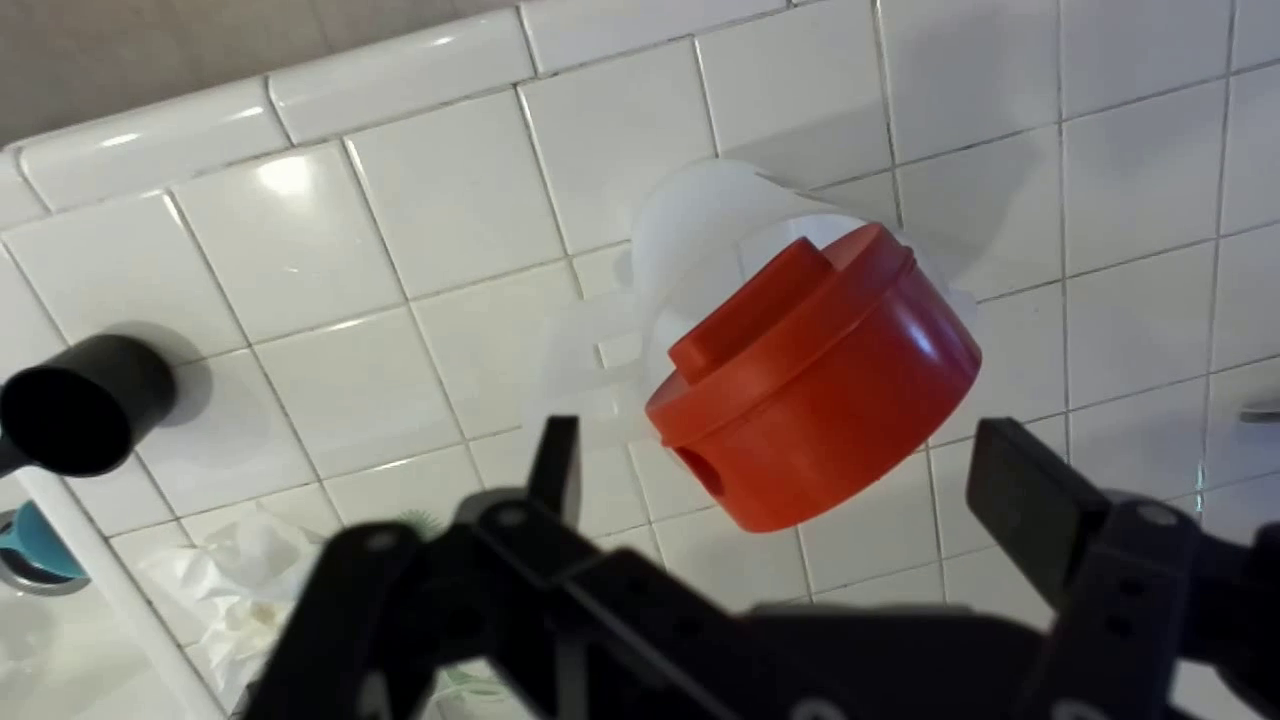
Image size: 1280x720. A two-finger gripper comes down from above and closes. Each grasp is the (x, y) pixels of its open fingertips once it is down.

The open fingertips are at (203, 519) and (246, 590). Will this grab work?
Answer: Yes

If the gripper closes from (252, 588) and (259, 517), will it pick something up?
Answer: Yes

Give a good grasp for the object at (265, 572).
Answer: [[178, 543], [306, 576]]

